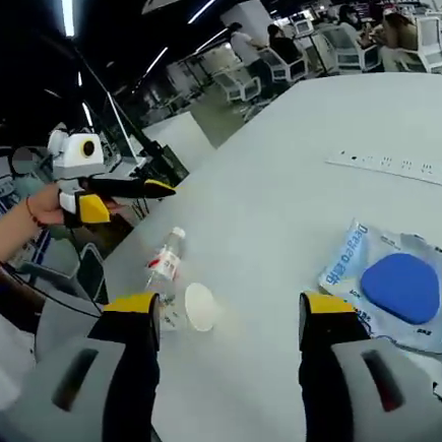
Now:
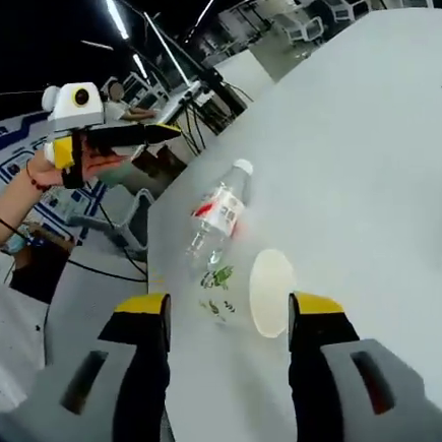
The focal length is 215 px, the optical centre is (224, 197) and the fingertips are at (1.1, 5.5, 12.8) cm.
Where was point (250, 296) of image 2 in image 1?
[187, 309]
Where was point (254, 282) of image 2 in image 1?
[188, 299]
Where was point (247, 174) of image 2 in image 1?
[181, 238]
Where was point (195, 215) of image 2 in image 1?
[148, 267]
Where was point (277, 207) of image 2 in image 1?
[202, 259]
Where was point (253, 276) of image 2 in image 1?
[188, 296]
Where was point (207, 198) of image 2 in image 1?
[155, 255]
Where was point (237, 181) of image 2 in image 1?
[174, 243]
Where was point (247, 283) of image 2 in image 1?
[184, 303]
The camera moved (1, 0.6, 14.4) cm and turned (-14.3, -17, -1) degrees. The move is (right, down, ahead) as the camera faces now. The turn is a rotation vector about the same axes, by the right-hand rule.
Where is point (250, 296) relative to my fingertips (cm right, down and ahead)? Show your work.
In image 1: (187, 309)
Lens distortion: too large to triangulate
Depth ≈ 13.8 cm
Right of the camera ≈ 1.8 cm
Down from the camera ≈ 6.9 cm
From the fingertips = (right, down, depth) − fingertips = (1.8, 6.9, 13.8) − (1.1, 5.5, 12.8) = (0.7, 1.4, 1.0) cm
Between the fingers? maybe
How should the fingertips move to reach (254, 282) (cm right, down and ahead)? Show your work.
In image 1: (188, 299)
Lens distortion: too large to triangulate
Depth ≈ 14.5 cm
Right of the camera ≈ 2.1 cm
Down from the camera ≈ 6.1 cm
From the fingertips = (right, down, depth) − fingertips = (2.1, 6.1, 14.5) − (1.1, 5.5, 12.8) = (1.0, 0.6, 1.7) cm
Between the fingers? no
